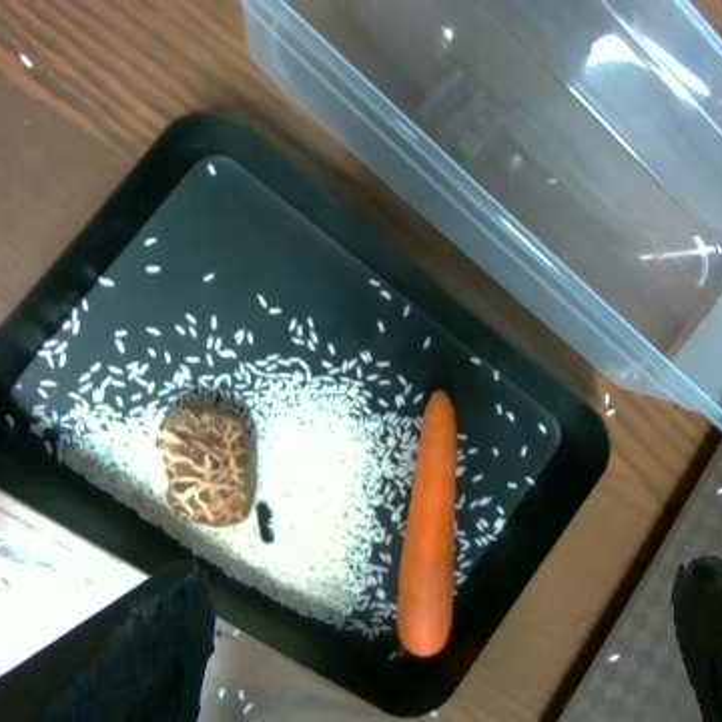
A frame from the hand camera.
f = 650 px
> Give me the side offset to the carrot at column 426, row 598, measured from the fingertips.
From here, 0.4 inches to the left.
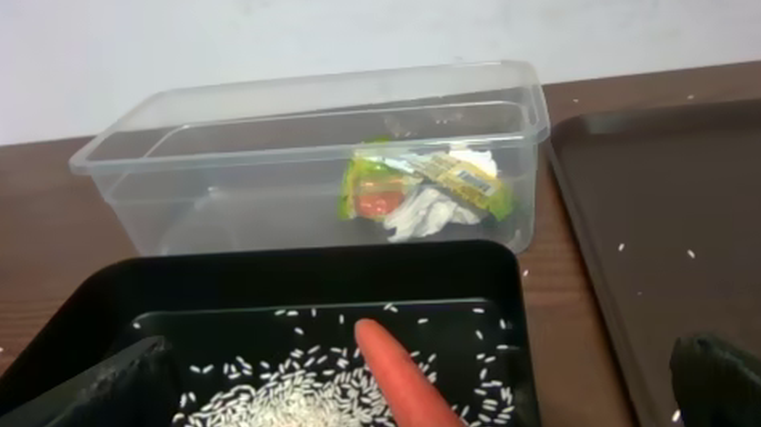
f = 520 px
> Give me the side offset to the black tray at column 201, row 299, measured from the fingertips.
From here, 5.9 inches to the left.
